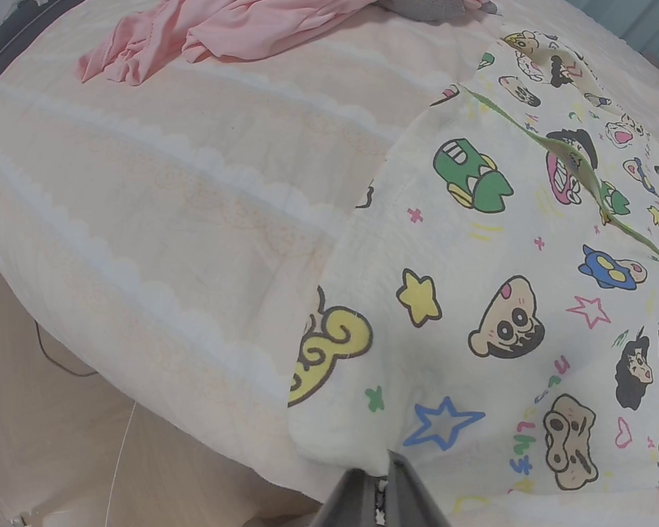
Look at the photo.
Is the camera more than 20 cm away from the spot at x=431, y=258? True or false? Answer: false
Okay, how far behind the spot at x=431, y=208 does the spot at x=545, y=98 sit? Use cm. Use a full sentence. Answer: From the camera, the spot at x=545, y=98 is more distant than the spot at x=431, y=208 by 5.6 cm.
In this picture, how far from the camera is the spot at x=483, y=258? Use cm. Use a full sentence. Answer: The distance from the camera to the spot at x=483, y=258 comes out to 11.1 cm.
